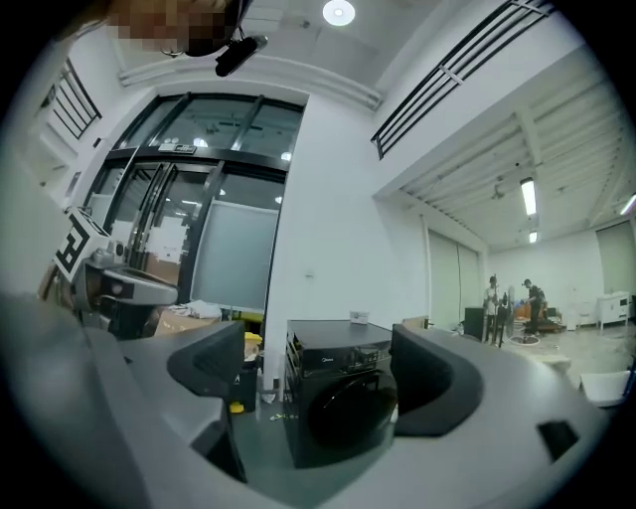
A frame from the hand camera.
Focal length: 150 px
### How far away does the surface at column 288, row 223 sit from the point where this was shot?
1.55 m

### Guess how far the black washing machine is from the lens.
0.56 m

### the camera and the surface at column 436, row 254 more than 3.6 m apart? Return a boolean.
false

